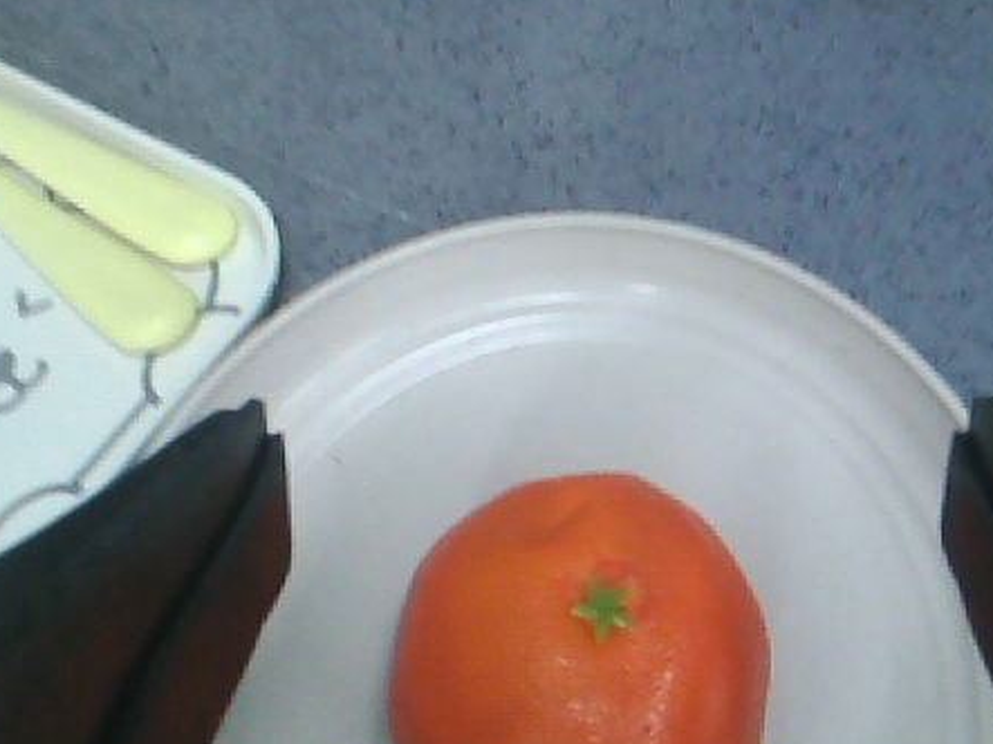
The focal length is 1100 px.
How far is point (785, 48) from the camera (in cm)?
35.9
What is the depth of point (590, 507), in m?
0.203
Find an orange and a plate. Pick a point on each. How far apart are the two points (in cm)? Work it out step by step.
Orange: at (581, 664), depth ≈ 18.7 cm
Plate: at (487, 357), depth ≈ 27.2 cm
Gap across the image ≈ 4.9 cm
Depth gap = 27.2 − 18.7 = 8.5 cm
Straight-line distance = √(gap across the image² + depth gap²) = √(4.9² + 8.5²) = 9.8 cm
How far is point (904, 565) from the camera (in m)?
0.251
